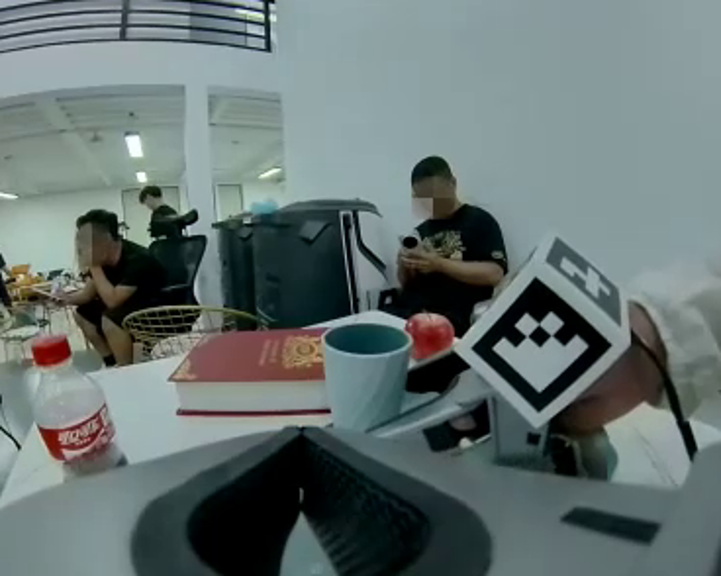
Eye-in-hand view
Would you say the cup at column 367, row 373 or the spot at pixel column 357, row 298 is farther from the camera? The spot at pixel column 357, row 298.
